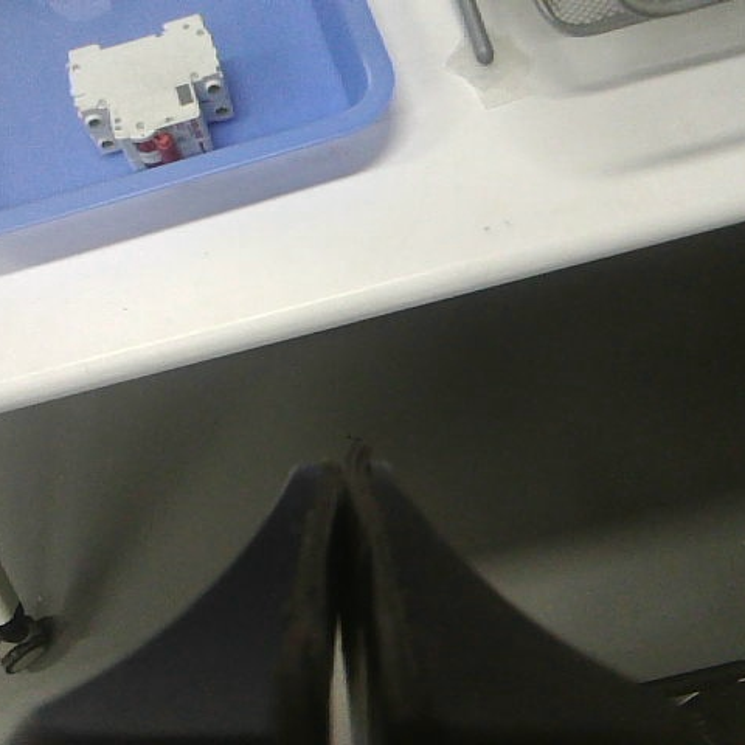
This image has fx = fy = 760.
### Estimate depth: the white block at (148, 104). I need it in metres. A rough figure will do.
about 0.38 metres

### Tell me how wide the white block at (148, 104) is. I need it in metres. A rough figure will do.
about 0.07 metres

